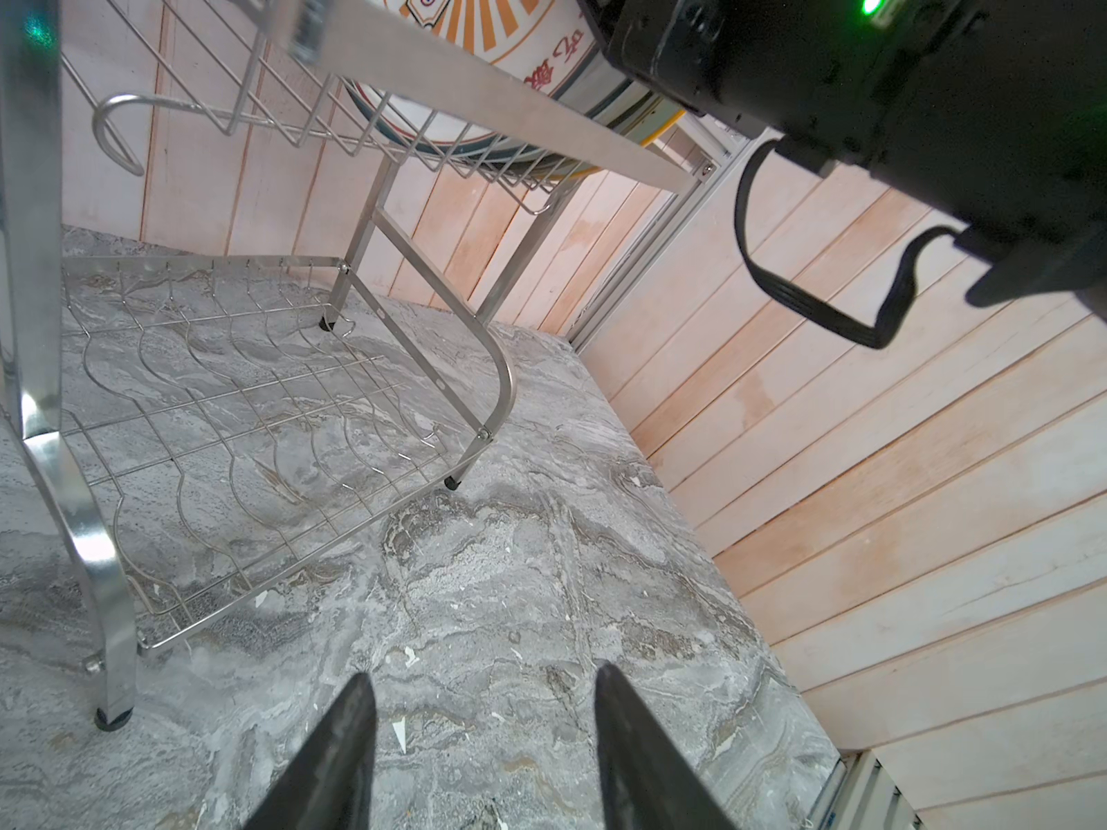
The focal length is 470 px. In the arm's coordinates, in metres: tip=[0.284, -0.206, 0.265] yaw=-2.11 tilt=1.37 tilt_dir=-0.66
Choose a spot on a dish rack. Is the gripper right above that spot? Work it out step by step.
Dish rack: at (200, 361)
Going straight down, the gripper lands: below the image
Gap right in the image ≈ -0.157 m
Gap up in the image ≈ 0.308 m
Image right, in the arm's axes = (cos(yaw), sin(yaw)) = (cos(-2.11), sin(-2.11)) = (-0.513, -0.858)
Image up, in the arm's axes = (-sin(yaw), cos(yaw)) = (0.858, -0.513)
Move = gap right · image right + gap up · image up = -0.157 · (-0.513, -0.858) + 0.308 · (0.858, -0.513) = (0.345, -0.023) m
New position = tip + move = (0.284, -0.206) + (0.345, -0.023) = (0.629, -0.229) m
Length of the move = √(0.345² + (-0.023)²) = 0.346 m
Lined up (within 0.02 m)? 0.346 ≥ 0.02, so no
